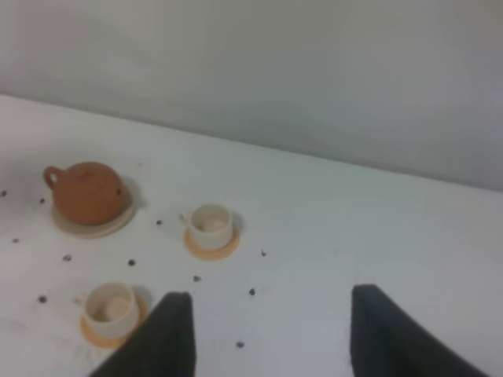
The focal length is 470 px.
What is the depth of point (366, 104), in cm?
70.1
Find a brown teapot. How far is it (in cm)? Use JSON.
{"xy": [89, 194], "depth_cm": 59.8}
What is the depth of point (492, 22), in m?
0.56
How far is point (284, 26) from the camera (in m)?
0.64
